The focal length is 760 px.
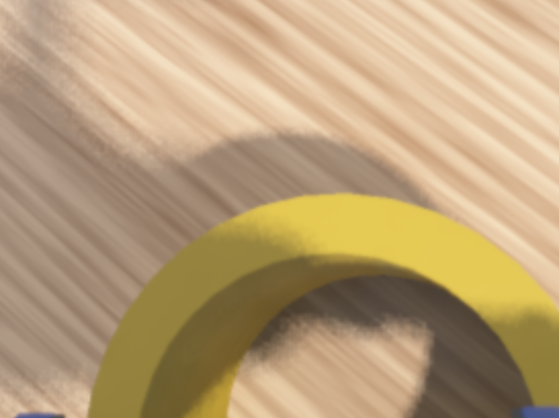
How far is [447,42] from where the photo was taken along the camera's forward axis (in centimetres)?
19.0

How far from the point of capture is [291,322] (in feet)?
0.622

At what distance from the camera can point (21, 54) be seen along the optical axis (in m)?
0.226

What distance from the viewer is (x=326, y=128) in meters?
0.195

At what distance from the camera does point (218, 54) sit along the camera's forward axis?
0.208 meters

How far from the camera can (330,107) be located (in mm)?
196

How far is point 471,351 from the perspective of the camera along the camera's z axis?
0.576 ft

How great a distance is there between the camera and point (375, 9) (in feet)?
0.646

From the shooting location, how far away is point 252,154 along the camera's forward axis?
200 millimetres
